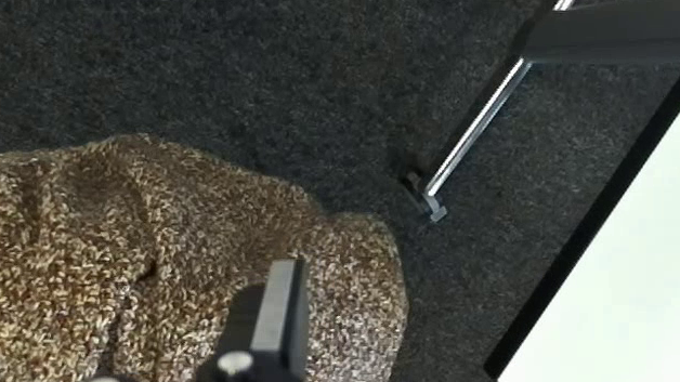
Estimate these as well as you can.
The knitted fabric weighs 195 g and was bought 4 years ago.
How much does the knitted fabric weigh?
The knitted fabric weighs 195 g.

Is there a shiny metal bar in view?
Yes, a shiny metal bar is visible toward the upper right.

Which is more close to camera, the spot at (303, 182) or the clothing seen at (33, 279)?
the clothing seen at (33, 279)

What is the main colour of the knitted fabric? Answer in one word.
Brown

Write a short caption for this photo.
A speckled knit fabric lies near a shiny metal bar above a dark carpeted floor.

